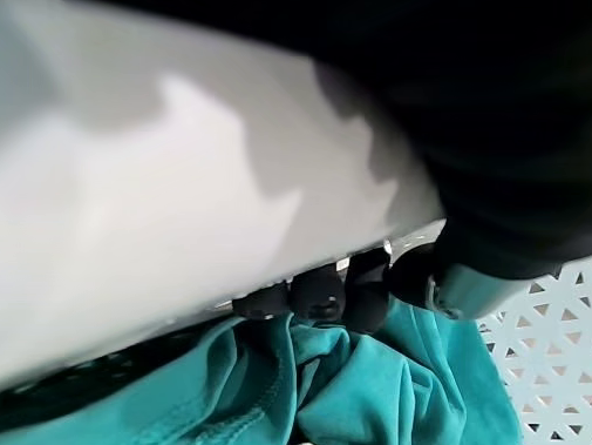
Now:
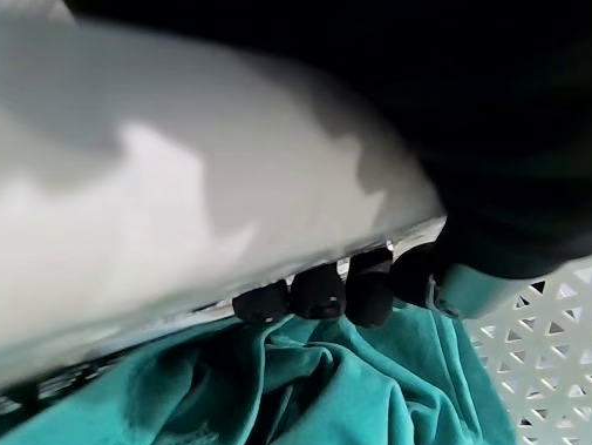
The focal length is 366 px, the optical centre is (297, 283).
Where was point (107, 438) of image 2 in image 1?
moved
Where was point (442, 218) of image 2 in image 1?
on the gripper
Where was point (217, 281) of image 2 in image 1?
moved
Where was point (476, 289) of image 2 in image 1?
on the gripper
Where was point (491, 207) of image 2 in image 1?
on the gripper
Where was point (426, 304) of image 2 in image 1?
on the gripper
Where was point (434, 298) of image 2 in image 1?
on the gripper
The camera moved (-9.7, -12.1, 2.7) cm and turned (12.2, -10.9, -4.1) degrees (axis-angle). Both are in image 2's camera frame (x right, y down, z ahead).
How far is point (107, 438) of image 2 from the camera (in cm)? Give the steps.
Match in image 1: it moved, so can't triangulate
Depth by eye: about 8.2 cm
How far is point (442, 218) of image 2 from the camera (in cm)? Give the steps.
Match in image 1: it moves with the camera, so can't triangulate
Depth by eye: about 8.8 cm
